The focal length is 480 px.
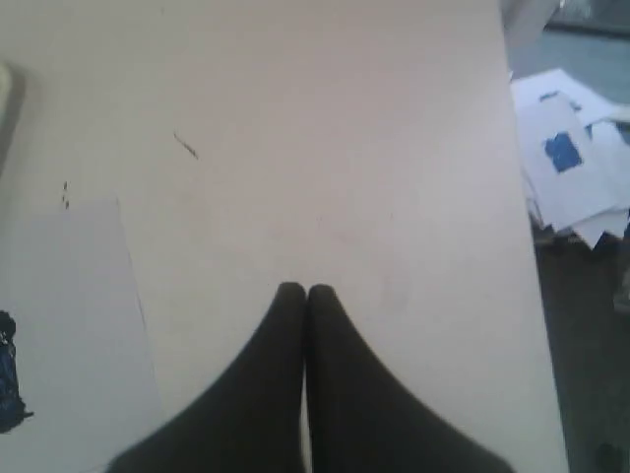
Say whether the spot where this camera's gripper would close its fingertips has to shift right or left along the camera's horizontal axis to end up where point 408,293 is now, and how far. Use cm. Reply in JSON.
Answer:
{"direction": "right", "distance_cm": 9.2}

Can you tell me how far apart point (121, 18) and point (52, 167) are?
0.22 m

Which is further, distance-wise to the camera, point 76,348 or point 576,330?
point 576,330

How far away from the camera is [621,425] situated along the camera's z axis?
3.907 feet

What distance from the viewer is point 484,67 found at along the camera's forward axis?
0.62m

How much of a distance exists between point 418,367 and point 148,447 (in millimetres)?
413

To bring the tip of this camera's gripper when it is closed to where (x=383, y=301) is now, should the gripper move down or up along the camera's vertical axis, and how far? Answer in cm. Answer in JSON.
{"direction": "down", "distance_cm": 5.1}

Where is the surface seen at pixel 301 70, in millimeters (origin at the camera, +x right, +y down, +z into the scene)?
(-15, -175, 588)

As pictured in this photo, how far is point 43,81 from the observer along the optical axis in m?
0.55

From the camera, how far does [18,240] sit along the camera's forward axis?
0.46 m

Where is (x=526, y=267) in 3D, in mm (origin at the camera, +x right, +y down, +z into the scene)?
(216, 53, 497)

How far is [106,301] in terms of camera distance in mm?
443

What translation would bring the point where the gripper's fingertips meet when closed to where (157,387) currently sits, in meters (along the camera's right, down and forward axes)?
(-0.132, 0.114, 0.294)

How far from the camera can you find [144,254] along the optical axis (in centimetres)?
46.6

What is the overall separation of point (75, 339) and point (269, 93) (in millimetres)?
327

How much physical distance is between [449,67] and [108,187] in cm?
42.6

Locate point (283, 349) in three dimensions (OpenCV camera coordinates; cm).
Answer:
(-0.6, 2.4, 8.7)

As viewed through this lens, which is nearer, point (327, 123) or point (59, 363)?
point (59, 363)

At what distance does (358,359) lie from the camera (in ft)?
0.28

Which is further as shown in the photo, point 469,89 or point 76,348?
point 469,89

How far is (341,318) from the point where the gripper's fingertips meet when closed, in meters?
0.03

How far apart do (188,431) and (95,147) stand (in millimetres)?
506

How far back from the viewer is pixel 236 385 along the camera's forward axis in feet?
0.25

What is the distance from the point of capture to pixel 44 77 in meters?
0.55

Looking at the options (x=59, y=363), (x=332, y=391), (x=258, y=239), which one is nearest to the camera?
(x=332, y=391)

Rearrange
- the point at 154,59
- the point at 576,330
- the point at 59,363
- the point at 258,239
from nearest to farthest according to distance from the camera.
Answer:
the point at 59,363
the point at 258,239
the point at 154,59
the point at 576,330
